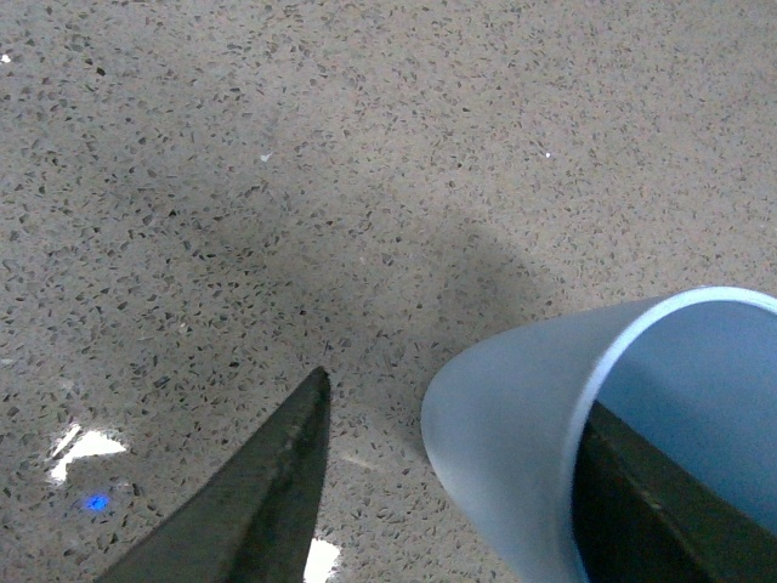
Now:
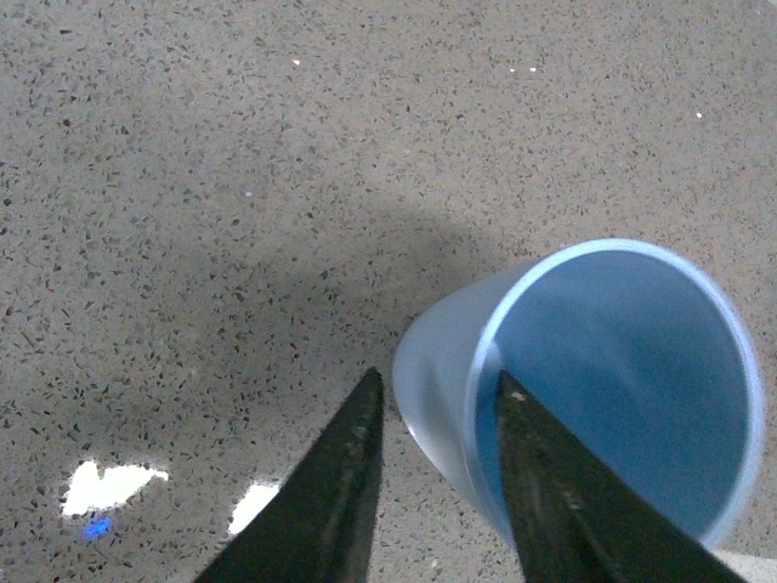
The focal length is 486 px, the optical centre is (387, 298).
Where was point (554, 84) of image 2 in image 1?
out of view
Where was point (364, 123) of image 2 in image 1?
[655, 244]
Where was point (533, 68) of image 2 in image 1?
out of view
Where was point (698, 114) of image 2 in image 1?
out of view
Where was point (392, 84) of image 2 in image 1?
[679, 216]
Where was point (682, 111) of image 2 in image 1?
out of view
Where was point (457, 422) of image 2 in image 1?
moved
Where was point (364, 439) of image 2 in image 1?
on the gripper
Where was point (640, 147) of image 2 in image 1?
out of view
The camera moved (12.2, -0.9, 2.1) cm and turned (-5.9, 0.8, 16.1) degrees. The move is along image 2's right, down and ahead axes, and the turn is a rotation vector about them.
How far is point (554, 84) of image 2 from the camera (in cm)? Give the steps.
In image 1: out of view, so can't triangulate
Estimated depth ≈ 25.1 cm
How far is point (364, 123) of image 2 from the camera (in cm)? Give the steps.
In image 1: (655, 244)
Lens distortion: small
With the camera's turn undone = (655, 244) rotated by (5.9, -0.8, -16.1) degrees = (620, 121)
Disparity in x = 620 - 364 = 256 px
Pixels from centre = 620 - 387 = 233 px
Depth = (focal length * move right - pixels from centre * move ahead) / disparity = (486 * 12.2 - 233 * 2.1) / 256 = (5929.2 - 489.3) / 256 = 5439.9 / 256 = 21.2 cm
